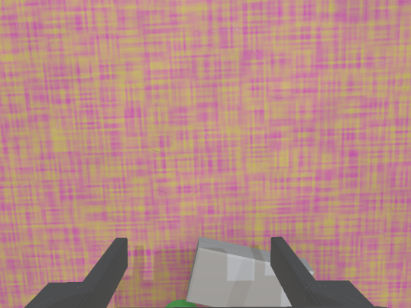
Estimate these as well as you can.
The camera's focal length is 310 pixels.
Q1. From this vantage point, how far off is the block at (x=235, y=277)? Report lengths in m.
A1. 0.201 m from the camera.

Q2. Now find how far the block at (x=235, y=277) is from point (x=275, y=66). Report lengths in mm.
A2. That's roughly 141 mm.

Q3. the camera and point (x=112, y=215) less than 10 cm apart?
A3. no

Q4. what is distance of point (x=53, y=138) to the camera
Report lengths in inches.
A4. I'd say 8.3 in.

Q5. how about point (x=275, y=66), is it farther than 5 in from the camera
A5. yes

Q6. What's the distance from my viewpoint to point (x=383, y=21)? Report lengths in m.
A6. 0.201 m, roughly.

